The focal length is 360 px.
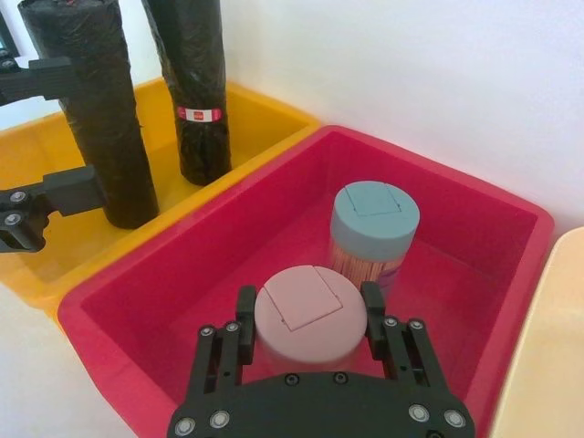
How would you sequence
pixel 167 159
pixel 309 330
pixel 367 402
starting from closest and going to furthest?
pixel 367 402
pixel 309 330
pixel 167 159

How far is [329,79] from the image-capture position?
0.301 metres

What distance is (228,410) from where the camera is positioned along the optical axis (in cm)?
10.0

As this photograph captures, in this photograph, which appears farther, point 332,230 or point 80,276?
point 332,230

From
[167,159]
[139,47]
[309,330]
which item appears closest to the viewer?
[309,330]

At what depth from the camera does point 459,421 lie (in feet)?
0.311

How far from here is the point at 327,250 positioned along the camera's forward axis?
290 mm

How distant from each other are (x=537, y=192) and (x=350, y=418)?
22.0 centimetres

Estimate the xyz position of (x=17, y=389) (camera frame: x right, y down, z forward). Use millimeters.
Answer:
(-159, 98, 205)

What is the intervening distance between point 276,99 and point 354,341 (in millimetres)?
261

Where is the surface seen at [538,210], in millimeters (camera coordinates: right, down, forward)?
(161, -6, 233)

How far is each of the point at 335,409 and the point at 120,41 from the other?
0.228m

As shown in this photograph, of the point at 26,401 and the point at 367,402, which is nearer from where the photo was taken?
the point at 367,402

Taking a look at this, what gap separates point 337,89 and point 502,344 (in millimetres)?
225

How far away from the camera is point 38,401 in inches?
7.93

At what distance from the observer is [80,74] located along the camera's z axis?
0.205m

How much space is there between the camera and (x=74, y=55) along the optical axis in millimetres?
198

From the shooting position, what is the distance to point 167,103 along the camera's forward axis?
0.360 metres

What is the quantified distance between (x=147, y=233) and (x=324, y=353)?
123mm

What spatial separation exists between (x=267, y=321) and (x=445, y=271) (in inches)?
7.24

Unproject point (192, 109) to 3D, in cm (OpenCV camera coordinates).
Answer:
(-8.1, -8.8, 28.8)

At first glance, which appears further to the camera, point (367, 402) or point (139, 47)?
point (139, 47)

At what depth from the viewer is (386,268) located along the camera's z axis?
0.683 feet
